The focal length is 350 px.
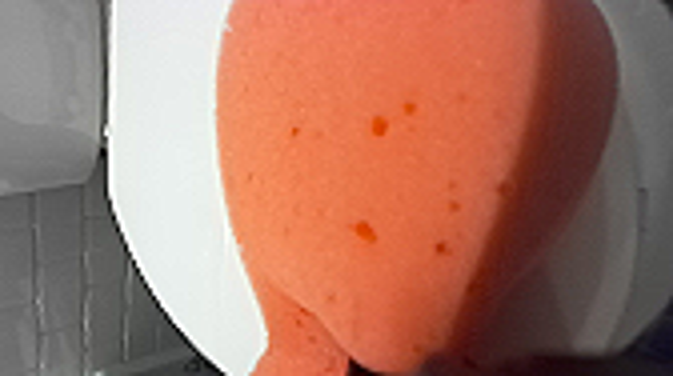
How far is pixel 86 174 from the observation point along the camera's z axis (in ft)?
1.698

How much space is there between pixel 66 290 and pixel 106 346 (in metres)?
0.184

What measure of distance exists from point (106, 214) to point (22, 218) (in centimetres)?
13.1

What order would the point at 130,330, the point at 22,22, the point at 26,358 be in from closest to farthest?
the point at 22,22 < the point at 26,358 < the point at 130,330

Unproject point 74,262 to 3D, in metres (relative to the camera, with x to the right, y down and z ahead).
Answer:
(-0.498, 0.140, 0.685)

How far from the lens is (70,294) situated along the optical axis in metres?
0.699

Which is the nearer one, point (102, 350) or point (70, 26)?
point (70, 26)

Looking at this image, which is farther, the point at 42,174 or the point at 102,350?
the point at 102,350

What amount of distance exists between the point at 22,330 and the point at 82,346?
128 millimetres

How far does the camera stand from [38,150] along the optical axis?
1.471 ft

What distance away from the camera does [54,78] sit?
426 millimetres

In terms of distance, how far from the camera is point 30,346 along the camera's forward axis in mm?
676

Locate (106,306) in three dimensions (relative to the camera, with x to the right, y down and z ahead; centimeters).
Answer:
(-48.2, 25.1, 75.9)

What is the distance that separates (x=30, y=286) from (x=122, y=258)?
158 mm

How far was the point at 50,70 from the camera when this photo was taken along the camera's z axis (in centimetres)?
42.0

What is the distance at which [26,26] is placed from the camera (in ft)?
1.299

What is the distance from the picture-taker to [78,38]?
0.426 metres

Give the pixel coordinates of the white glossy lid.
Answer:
(170, 202)
